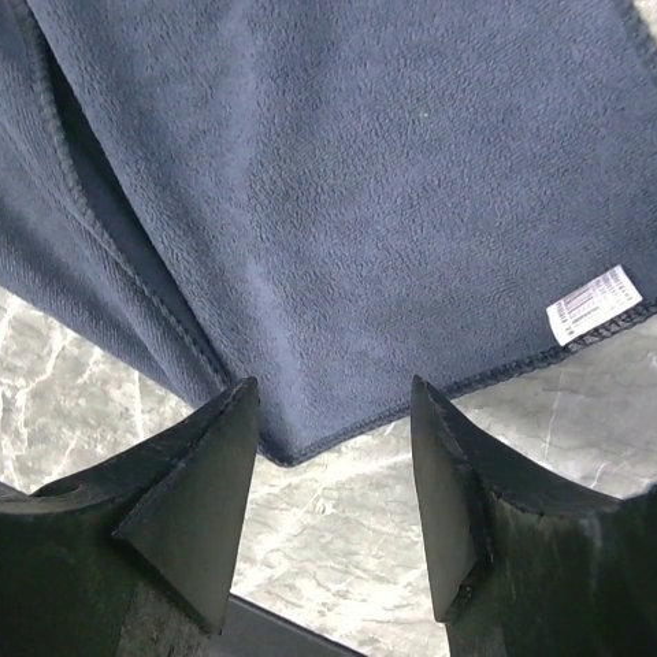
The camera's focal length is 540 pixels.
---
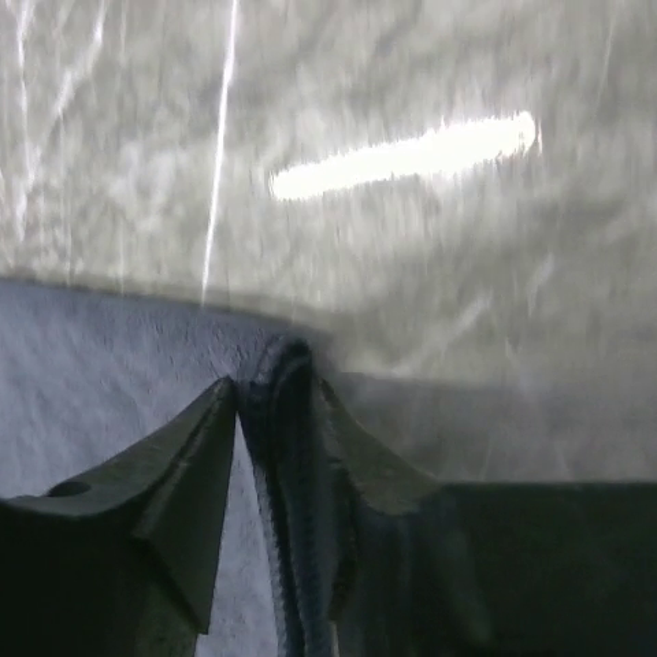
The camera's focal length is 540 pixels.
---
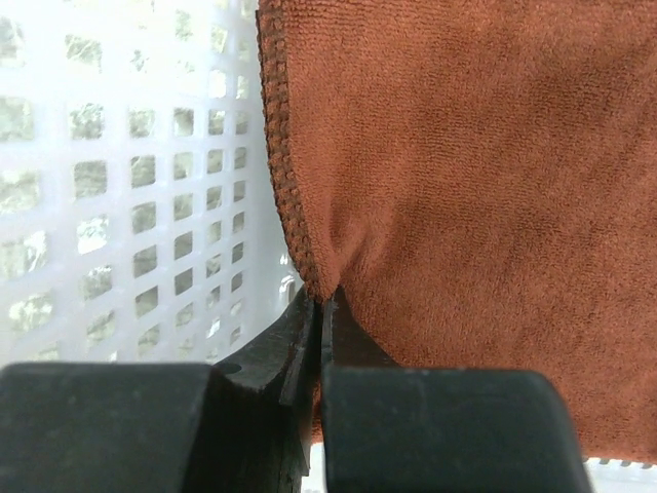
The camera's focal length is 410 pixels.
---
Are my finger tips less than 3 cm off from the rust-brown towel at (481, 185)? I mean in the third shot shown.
No.
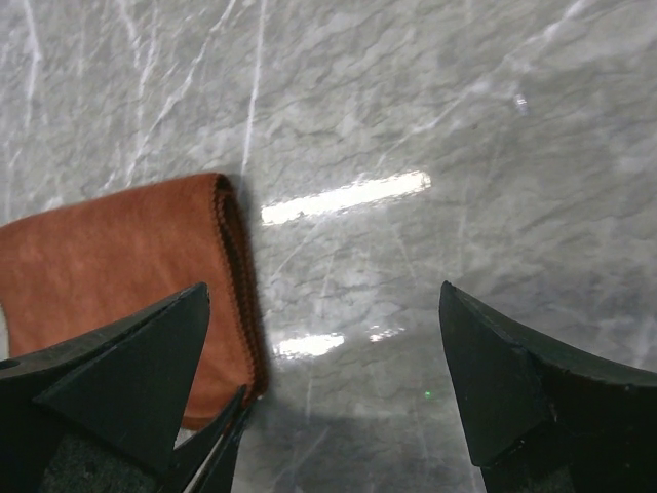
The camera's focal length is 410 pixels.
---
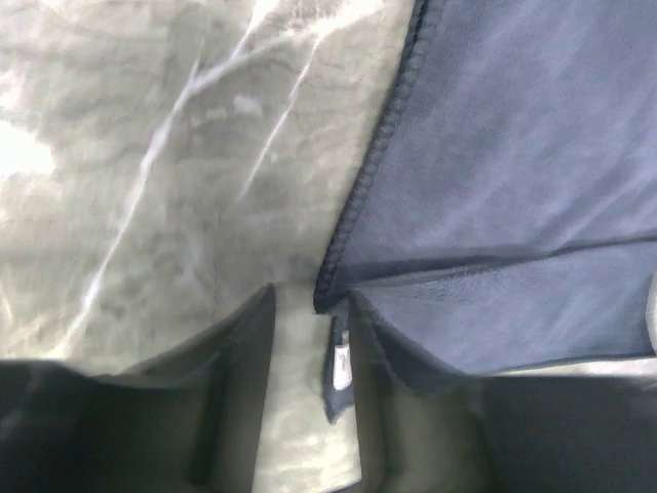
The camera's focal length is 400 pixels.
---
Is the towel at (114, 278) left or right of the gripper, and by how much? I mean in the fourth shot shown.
Left 16.9 cm.
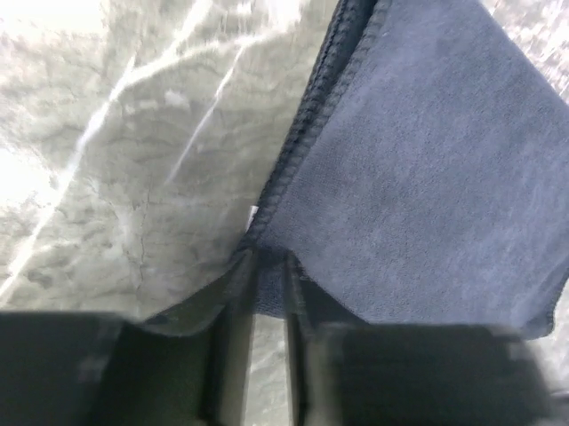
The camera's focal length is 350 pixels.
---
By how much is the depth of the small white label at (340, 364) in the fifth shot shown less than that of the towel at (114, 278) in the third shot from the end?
13.2 cm.
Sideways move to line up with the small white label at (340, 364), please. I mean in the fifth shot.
Right 1.2 cm.
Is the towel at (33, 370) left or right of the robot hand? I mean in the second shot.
Left.
